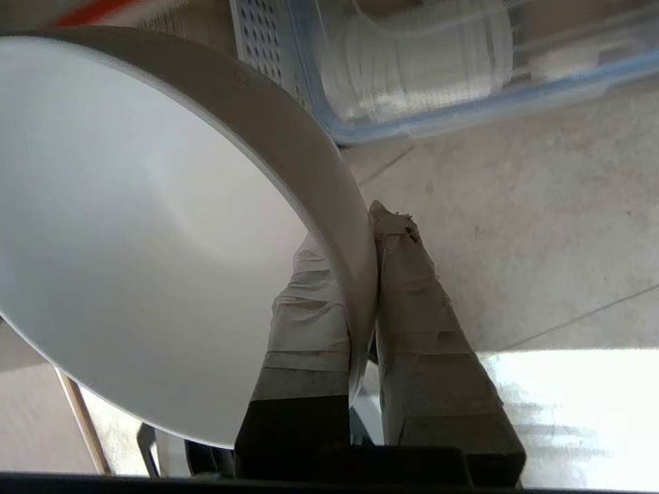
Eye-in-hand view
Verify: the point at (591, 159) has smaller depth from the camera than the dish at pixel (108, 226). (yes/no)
no
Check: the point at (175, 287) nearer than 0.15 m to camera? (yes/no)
no
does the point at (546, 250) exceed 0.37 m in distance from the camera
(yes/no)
yes
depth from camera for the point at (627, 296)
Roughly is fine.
0.57 m
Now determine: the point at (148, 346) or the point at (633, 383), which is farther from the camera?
the point at (633, 383)
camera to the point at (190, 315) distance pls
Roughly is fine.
0.19 m
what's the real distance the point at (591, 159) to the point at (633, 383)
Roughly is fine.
0.31 m
